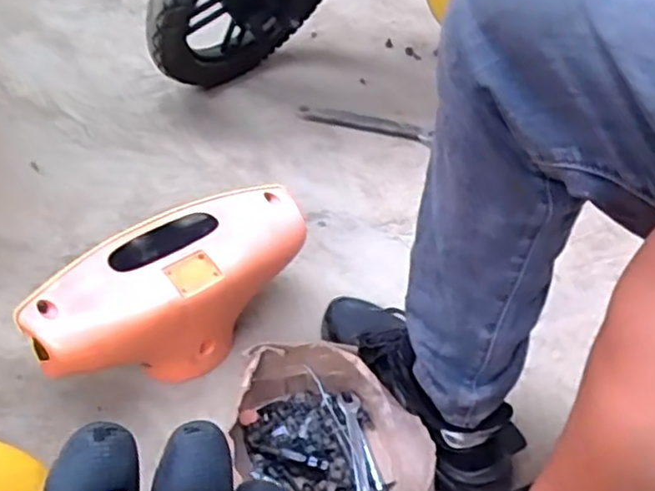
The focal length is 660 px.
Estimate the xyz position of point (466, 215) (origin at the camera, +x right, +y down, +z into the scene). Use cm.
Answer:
(9.9, -2.1, 47.6)

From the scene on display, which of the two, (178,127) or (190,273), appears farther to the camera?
(178,127)

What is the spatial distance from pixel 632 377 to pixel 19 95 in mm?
1056

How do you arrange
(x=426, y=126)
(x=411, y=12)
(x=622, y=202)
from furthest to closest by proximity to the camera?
(x=411, y=12)
(x=426, y=126)
(x=622, y=202)

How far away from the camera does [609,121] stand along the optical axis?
0.369 m

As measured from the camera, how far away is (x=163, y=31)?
0.936 meters

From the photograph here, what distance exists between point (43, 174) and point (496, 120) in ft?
2.488

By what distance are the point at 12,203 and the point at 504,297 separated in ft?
2.275

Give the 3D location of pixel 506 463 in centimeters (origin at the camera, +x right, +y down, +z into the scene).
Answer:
(16.9, 20.7, 62.8)

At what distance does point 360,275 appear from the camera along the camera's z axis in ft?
2.845

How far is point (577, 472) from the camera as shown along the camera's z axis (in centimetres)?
37.7

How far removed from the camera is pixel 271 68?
1206 millimetres

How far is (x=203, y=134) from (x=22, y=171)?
0.912 feet

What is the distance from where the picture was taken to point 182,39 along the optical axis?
1.002 m

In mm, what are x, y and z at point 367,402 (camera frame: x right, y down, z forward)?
(43, 167, 704)

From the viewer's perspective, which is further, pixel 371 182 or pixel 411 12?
pixel 411 12

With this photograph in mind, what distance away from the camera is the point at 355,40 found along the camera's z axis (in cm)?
134.7

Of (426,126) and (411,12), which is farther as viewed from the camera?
(411,12)

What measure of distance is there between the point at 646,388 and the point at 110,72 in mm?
1071

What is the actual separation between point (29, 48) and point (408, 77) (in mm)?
704

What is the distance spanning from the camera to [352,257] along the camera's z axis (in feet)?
2.917

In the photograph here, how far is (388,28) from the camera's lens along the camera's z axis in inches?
54.33

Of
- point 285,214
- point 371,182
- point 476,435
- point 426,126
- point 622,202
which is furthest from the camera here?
point 426,126
